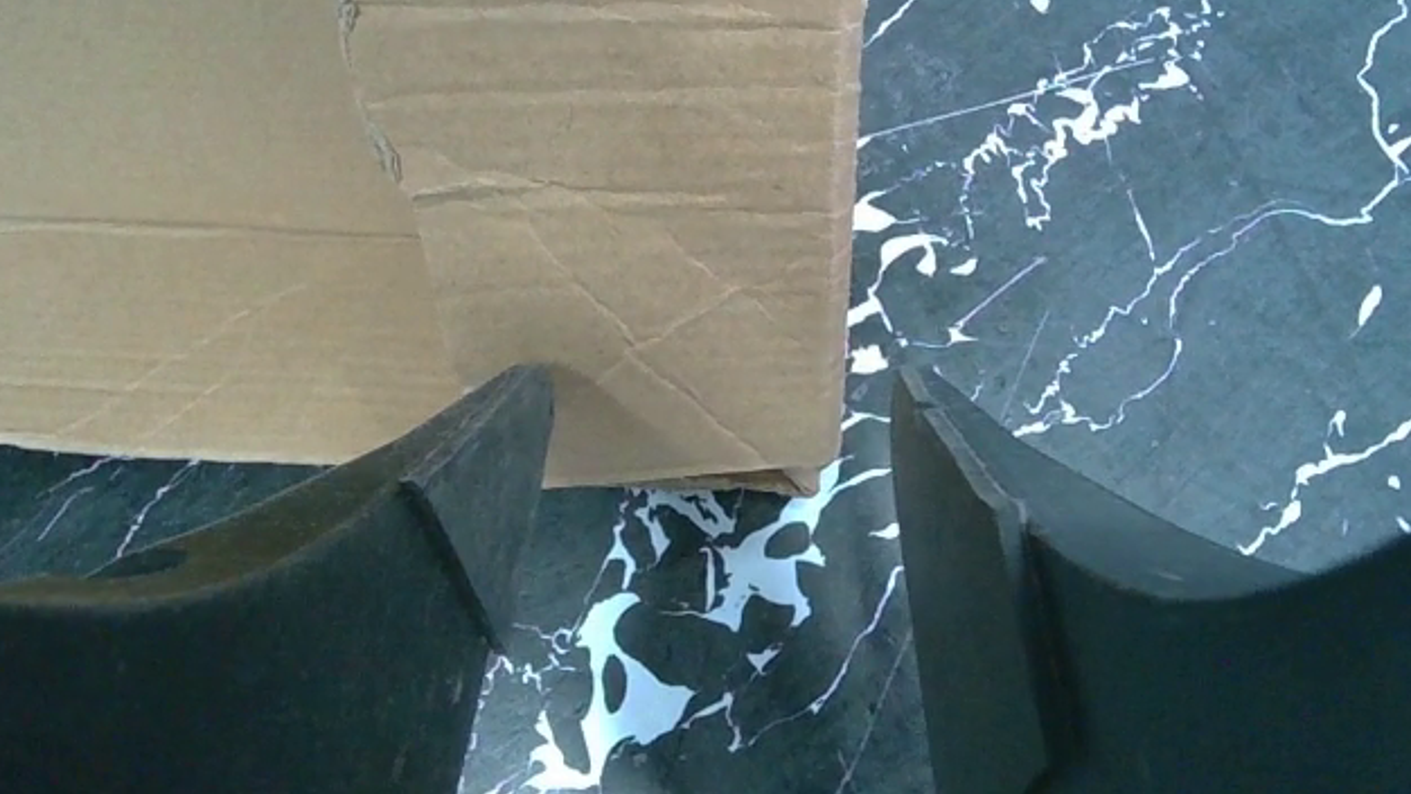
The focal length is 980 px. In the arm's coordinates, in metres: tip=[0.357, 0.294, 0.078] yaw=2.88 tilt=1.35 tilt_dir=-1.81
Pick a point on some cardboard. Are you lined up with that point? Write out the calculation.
Cardboard: at (102, 131)
Going straight down, the gripper lands at: (716, 401)
Offset right in the picture ~ -0.139 m
Offset up in the picture ~ 0.073 m
Picture right, in the arm's axes = (cos(yaw), sin(yaw)) = (cos(2.88), sin(2.88)) = (-0.966, 0.259)
Picture up, in the arm's axes = (-sin(yaw), cos(yaw)) = (-0.259, -0.966)
Move = offset right * picture right + offset up * picture up = -0.139 * (-0.966, 0.259) + 0.073 * (-0.259, -0.966) = (0.115, -0.107) m
Target = tip + move = (0.357, 0.294) + (0.115, -0.107) = (0.472, 0.187) m
Distance to move = sqrt(0.115**2 + (-0.107)**2) = 0.157 m
Lined up (within 0.02 m)? 0.157 >= 0.02, so no
